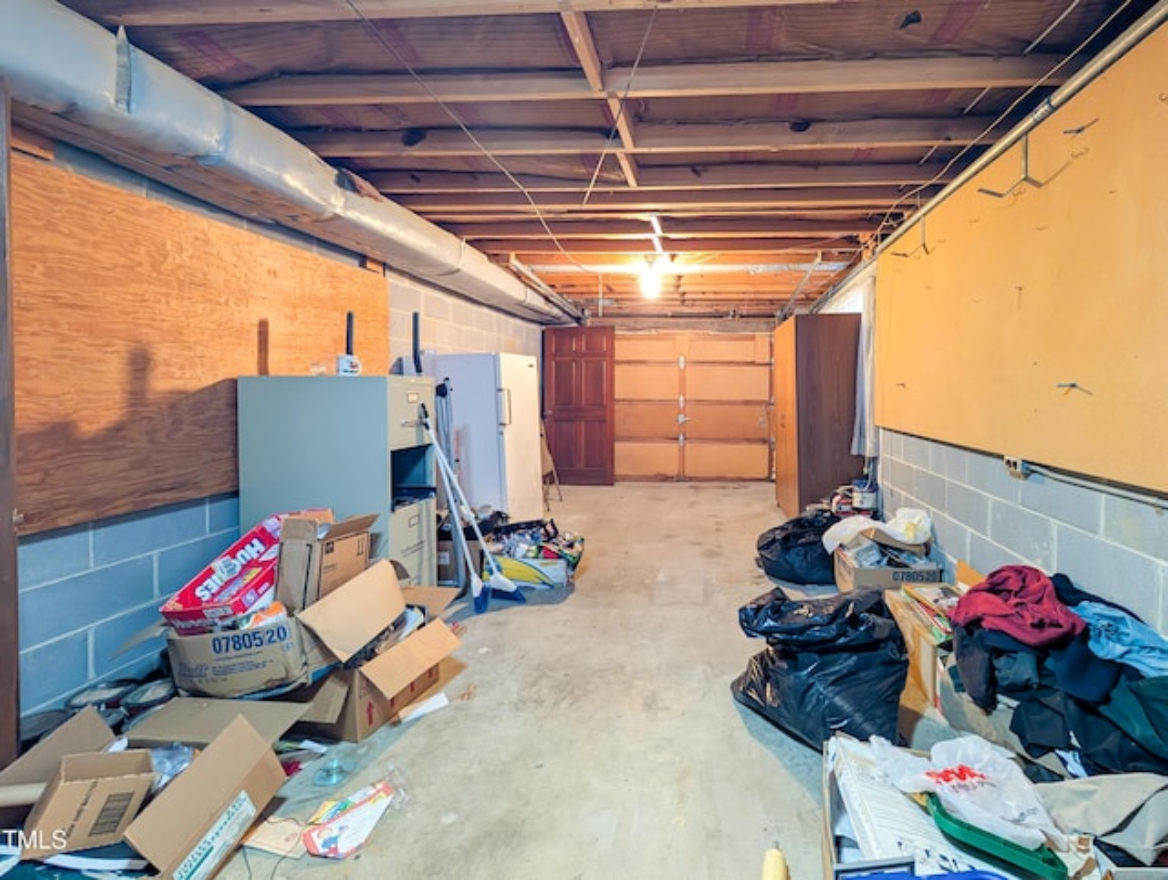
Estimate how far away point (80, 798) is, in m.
1.38
